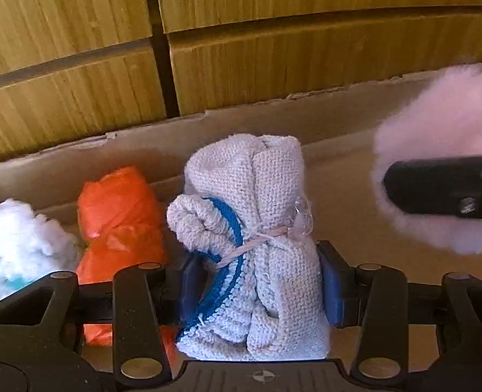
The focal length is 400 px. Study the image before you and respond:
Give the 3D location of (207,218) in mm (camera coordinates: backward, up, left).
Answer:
(-130, -7, 11)

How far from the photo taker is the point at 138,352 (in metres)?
0.069

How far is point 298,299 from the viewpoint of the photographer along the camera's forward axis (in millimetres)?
122

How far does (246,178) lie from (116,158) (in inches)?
3.44

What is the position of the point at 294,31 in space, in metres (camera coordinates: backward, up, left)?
(-0.168, 0.073, -0.023)

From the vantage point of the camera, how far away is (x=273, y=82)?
0.192 m

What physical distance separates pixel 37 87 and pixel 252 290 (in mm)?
117

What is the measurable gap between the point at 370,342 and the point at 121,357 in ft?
0.149

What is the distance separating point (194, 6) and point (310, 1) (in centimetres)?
5.1

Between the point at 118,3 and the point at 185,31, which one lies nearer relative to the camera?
the point at 118,3

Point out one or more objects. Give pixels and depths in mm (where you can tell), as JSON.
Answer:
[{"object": "rolled grey knitted cloth", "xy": [251, 245], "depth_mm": 126}, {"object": "pom-pom", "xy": [462, 117]}, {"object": "open cardboard box", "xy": [318, 120], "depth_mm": 217}]

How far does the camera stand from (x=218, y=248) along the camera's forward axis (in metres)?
0.127

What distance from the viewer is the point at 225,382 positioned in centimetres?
6.1

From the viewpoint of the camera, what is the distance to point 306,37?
172 millimetres

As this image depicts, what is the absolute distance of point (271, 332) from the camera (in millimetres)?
125

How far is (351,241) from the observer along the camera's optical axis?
8.12 inches

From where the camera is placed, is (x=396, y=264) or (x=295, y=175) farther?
(x=396, y=264)

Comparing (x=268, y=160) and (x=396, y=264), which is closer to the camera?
(x=268, y=160)
